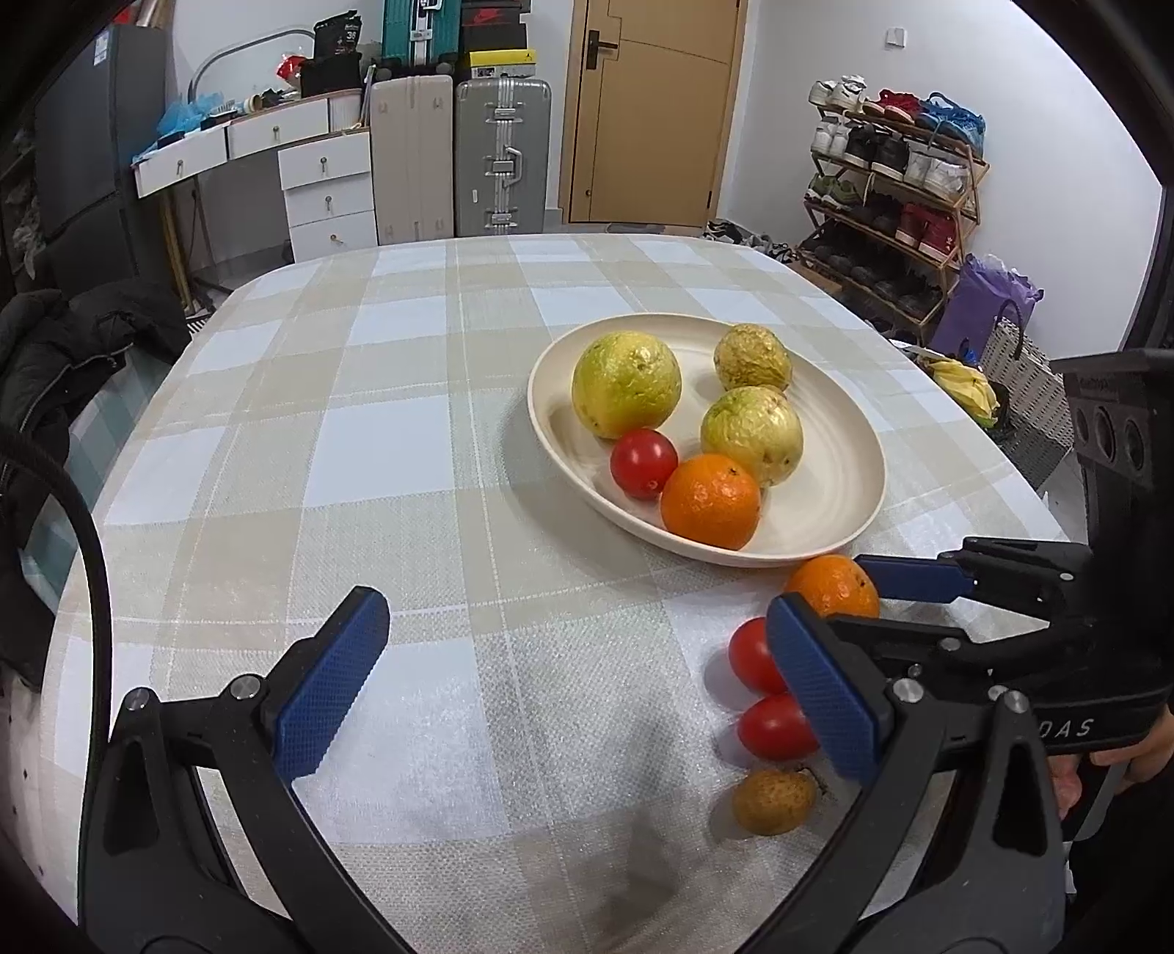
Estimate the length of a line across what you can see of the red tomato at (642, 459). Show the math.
Physical span ≈ 3.5 cm
Edges: (623, 491), (659, 433)
Apparent span = √((659 - 623)² + (491 - 433)²) = 68 px
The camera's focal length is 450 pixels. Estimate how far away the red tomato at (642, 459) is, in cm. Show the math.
Depth = focal length · physical span / apparent span = 450 · 3.5 / 68 = 23.2 cm
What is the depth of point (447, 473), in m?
0.242
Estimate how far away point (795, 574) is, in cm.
17.8
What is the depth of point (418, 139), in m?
1.292
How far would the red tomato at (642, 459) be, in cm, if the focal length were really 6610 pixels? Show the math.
Depth = focal length · physical span / apparent span = 6610 · 3.5 / 68 = 340.2 cm
